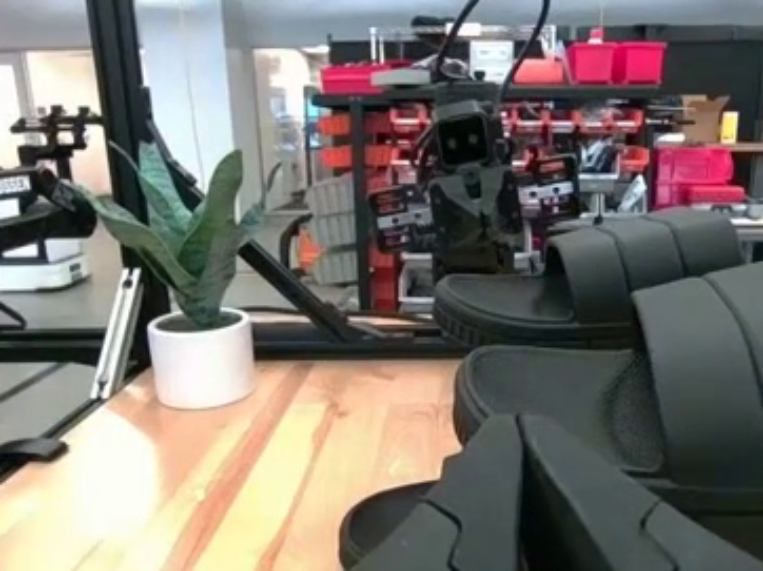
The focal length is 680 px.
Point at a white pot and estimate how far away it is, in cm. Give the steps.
Position in the image: (203, 357)
Opposite edges: (152, 364), (253, 354)
Size in pixels = √((253 − 152)² + (364 − 354)²) = 101 px
True size ≈ 9.0 cm
Depth = focal length × true size / size in pixels = 680 × 9.0 / 101 = 60.6 cm
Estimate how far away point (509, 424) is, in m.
0.10
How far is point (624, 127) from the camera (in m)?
2.10
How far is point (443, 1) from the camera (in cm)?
414.1
